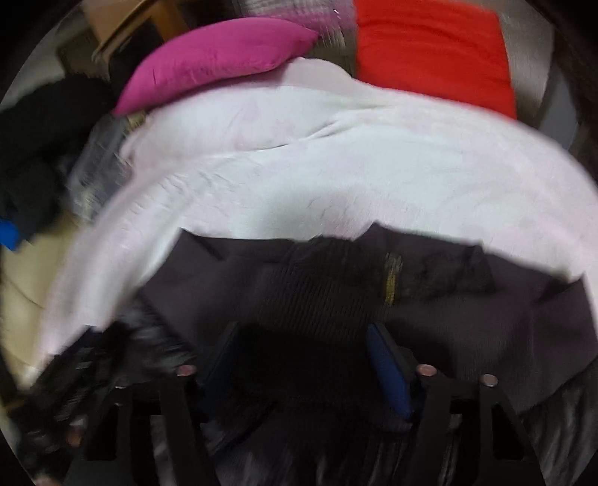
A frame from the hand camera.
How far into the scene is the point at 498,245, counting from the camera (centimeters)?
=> It's about 14.5 centimeters away.
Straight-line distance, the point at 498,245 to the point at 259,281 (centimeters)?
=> The distance is about 19.6 centimeters.
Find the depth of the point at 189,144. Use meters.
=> That's 0.338 meters.
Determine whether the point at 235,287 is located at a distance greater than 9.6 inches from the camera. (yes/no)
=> no
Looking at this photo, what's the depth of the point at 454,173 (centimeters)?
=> About 19.1 centimeters.
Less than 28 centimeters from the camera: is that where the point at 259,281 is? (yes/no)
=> yes
